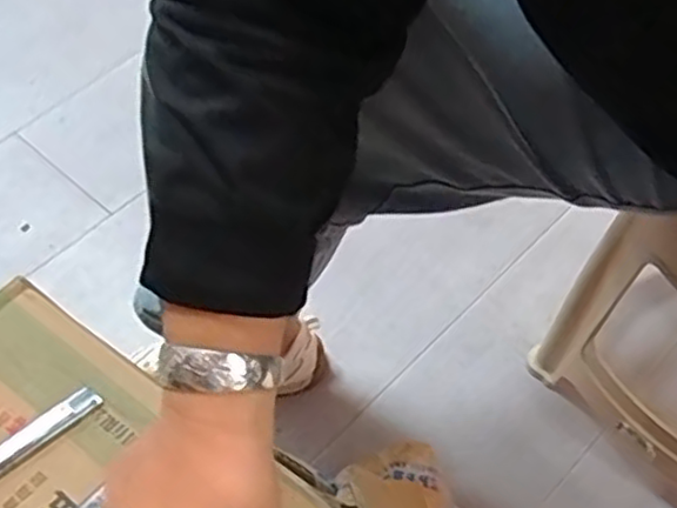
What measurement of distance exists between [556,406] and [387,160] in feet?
1.410

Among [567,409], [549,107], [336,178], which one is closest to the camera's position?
[336,178]

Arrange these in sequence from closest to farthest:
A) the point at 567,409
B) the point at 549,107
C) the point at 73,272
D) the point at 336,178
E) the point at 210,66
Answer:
the point at 210,66
the point at 336,178
the point at 549,107
the point at 567,409
the point at 73,272

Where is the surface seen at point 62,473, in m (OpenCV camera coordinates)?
(-0.170, 0.137, 0.478)

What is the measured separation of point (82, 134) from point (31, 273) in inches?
8.71

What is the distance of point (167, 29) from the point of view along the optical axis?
1.099 feet

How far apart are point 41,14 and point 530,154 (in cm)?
99.8

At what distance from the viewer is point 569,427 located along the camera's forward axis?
0.760m

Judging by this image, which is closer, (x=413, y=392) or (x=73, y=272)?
(x=413, y=392)

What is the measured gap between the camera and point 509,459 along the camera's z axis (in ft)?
2.456

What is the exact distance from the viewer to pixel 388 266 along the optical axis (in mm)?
889

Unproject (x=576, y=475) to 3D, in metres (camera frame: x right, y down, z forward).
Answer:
(0.241, 0.223, 0.724)

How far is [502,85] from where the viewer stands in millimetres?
422

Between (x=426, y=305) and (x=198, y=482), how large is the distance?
1.811ft

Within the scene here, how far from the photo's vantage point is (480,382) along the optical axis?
2.663ft

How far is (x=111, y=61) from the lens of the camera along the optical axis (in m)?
1.156

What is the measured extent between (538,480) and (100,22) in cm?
90.5

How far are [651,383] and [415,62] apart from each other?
1.758ft

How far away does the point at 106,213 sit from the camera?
0.999 metres

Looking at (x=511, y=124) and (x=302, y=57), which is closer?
(x=302, y=57)

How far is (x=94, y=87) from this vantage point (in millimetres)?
1134

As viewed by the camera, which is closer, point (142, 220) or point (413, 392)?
point (413, 392)

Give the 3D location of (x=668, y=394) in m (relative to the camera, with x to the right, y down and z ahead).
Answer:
(0.357, 0.150, 0.774)
